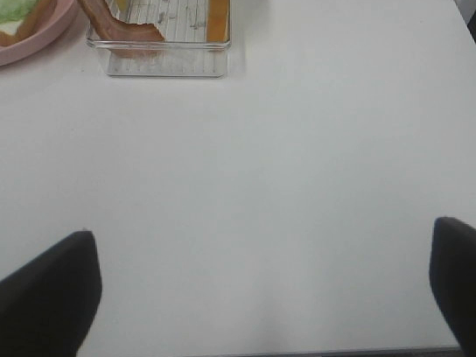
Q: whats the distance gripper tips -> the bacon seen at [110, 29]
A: about 370 mm
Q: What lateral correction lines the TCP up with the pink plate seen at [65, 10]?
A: 189 mm left
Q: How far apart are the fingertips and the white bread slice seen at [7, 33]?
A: about 420 mm
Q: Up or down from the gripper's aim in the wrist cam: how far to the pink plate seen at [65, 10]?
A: 37 mm up
